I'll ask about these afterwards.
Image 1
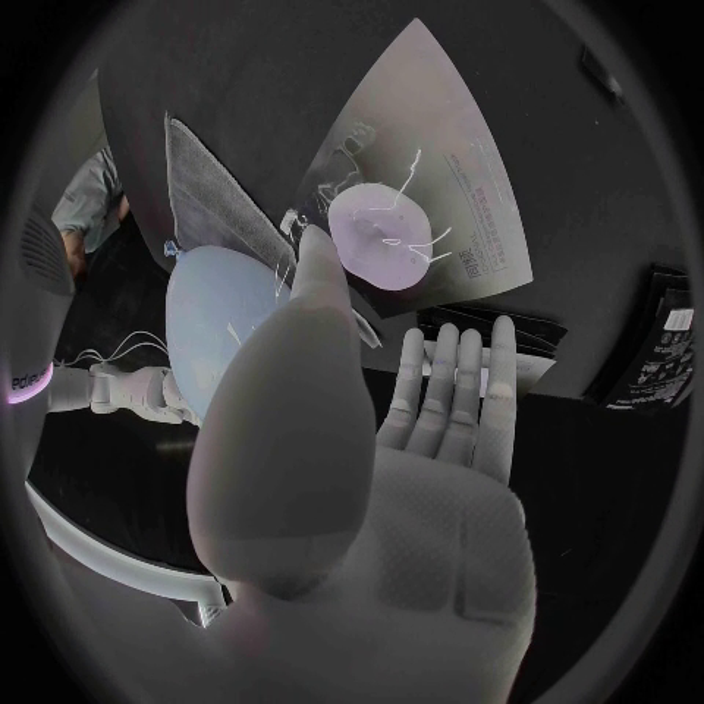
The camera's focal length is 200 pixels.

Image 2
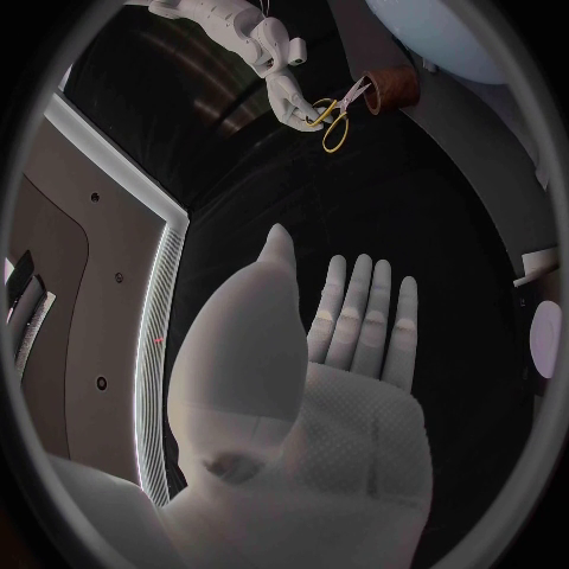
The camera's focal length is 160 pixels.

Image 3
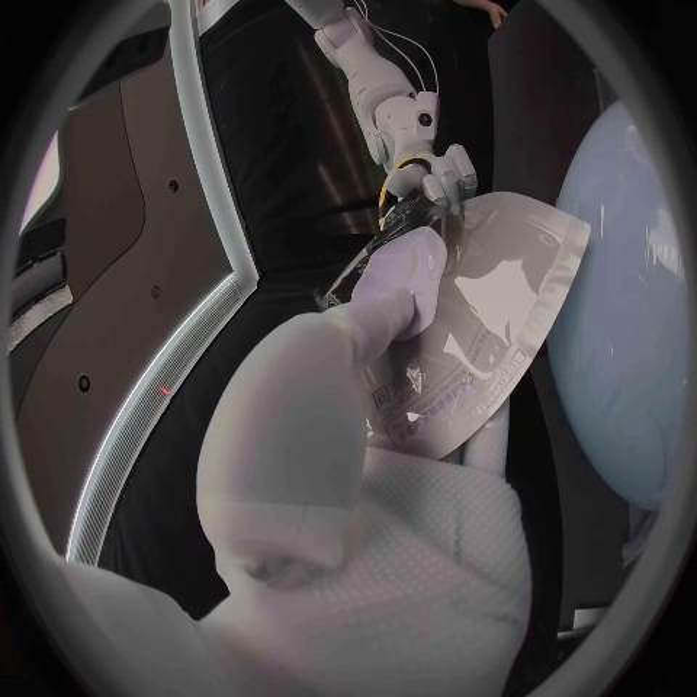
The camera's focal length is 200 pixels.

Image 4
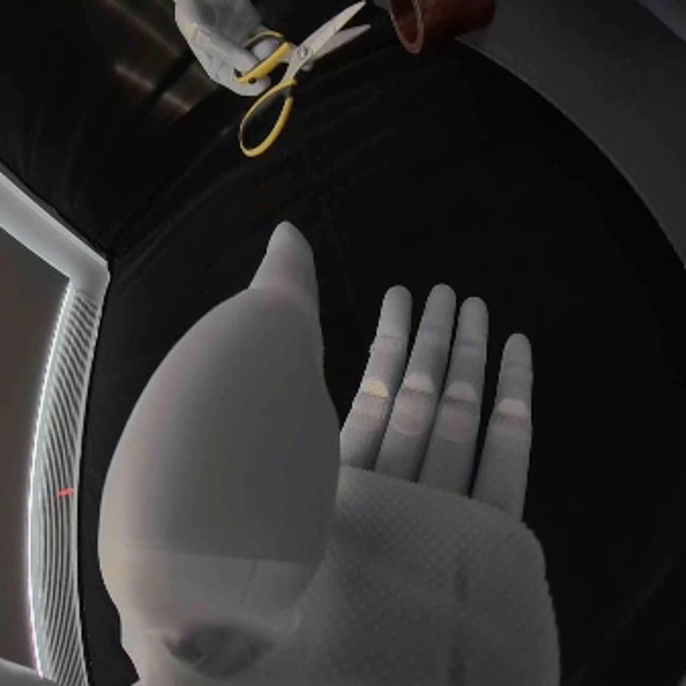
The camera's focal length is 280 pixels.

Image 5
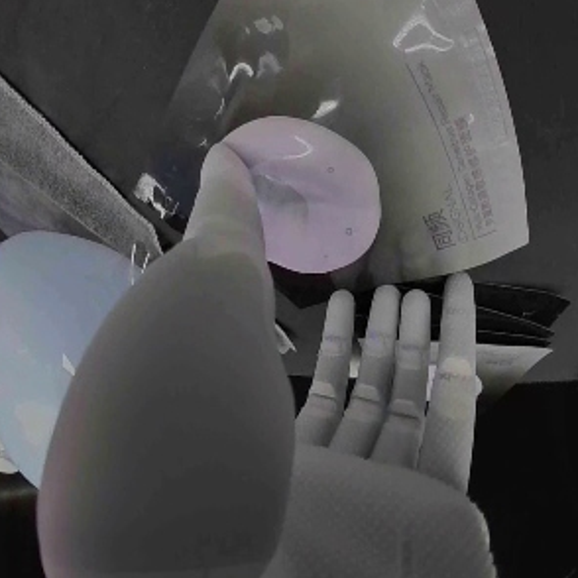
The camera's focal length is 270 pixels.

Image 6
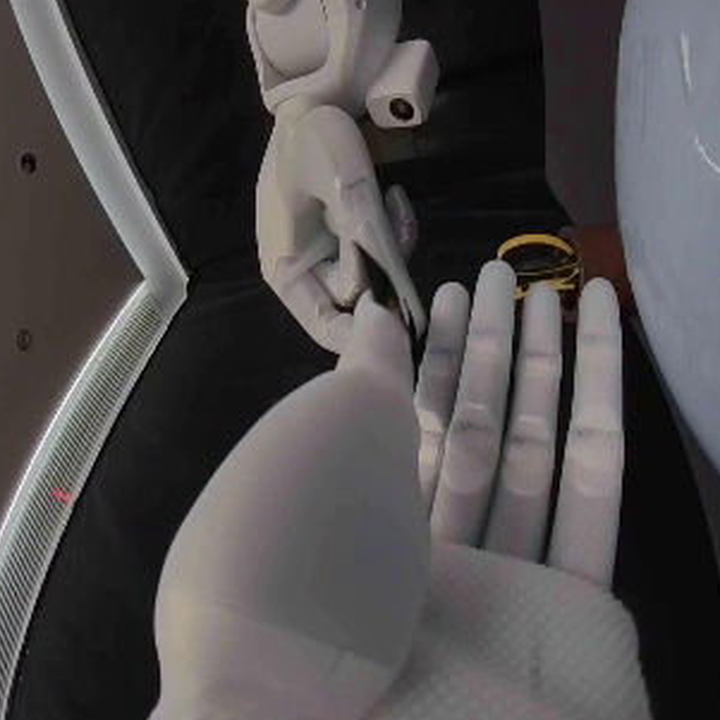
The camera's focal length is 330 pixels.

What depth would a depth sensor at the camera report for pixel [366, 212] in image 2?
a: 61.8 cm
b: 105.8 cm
a
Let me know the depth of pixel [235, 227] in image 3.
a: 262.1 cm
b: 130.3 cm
b
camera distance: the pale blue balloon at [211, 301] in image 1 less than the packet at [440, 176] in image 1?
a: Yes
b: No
b
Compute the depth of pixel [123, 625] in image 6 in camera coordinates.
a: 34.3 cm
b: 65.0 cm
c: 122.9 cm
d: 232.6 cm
b
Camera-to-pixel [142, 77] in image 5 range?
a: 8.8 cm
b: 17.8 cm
a
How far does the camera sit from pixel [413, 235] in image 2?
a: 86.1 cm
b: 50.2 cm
b
